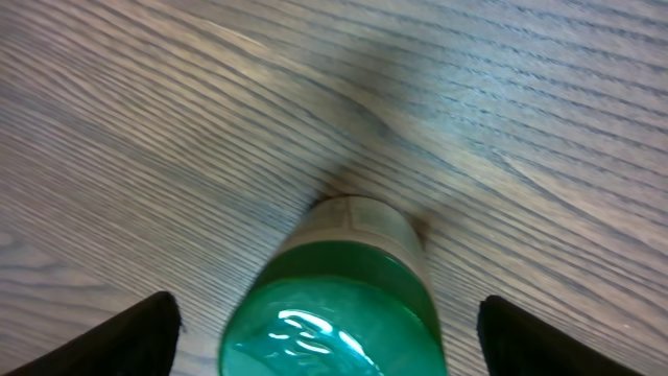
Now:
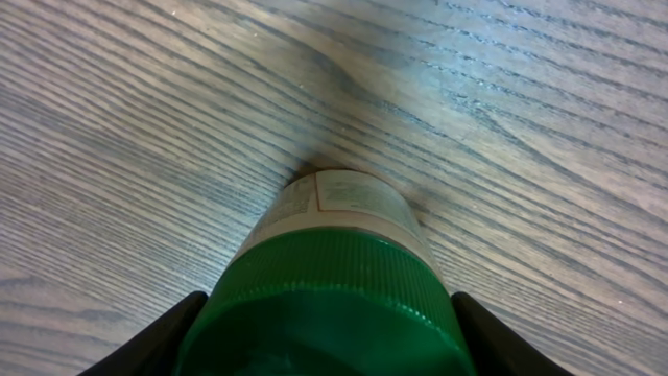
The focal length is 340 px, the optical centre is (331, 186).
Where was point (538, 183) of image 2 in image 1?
[547, 217]
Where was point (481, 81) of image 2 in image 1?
[497, 131]
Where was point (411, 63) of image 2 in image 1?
[438, 115]
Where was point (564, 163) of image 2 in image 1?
[570, 200]
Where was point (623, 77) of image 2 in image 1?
[619, 130]
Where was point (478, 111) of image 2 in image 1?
[494, 155]
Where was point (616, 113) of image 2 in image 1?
[614, 159]
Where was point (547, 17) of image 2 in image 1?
[551, 80]
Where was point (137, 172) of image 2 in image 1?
[203, 198]
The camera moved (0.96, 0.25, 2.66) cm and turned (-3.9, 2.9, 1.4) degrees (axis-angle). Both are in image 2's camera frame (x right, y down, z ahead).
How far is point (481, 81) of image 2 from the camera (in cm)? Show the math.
In image 1: (497, 131)
Lens distortion: small
Without the rotation = (497, 131) rotated by (3.9, -2.9, -1.4) degrees = (477, 105)
Shift in y = 105 - 81 = 24 px
Pixels from centre = 105 - 186 = -81 px
Depth = (focal length * move down - pixels from centre * move ahead) / shift = (340 * 0.25 - (-81) * 2.66) / 24 = (85 - (-215.46)) / 24 = 300.46 / 24 = 12.5 cm
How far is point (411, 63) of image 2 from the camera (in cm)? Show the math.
In image 1: (438, 115)
Lens distortion: small
Without the rotation = (438, 115) rotated by (3.9, -2.9, -1.4) degrees = (419, 89)
Shift in y = 89 - 63 = 26 px
Pixels from centre = 89 - 186 = -97 px
Depth = (focal length * move down - pixels from centre * move ahead) / shift = (340 * 0.25 - (-97) * 2.66) / 26 = (85 - (-258.02)) / 26 = 343.02 / 26 = 13.2 cm
